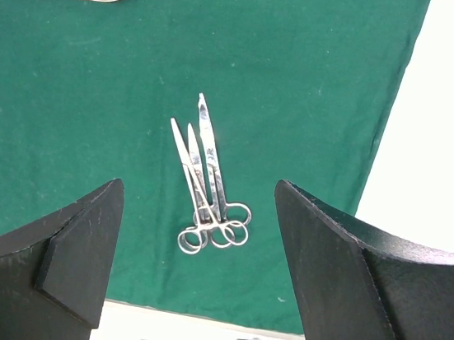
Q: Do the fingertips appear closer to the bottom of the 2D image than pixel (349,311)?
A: no
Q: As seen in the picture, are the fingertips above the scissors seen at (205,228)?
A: yes
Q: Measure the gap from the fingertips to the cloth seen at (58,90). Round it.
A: 19 cm
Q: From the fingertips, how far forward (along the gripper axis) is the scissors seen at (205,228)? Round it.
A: 6 cm
